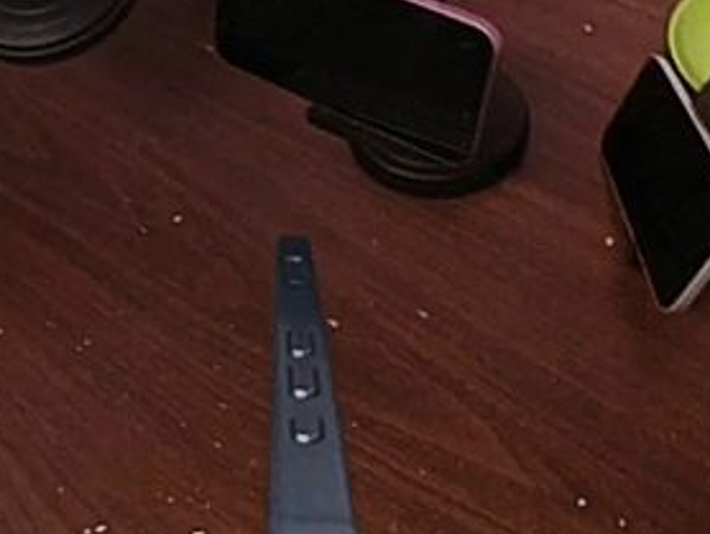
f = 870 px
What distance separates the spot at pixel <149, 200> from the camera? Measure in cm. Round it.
~52 centimetres.
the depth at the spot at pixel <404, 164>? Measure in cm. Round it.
~50 centimetres.
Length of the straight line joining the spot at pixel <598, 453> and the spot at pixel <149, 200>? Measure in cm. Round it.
~30 centimetres.
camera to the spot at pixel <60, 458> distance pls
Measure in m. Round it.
~0.43 metres.
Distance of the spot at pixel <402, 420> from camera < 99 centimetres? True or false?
True.
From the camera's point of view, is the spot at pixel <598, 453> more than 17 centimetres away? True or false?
True.
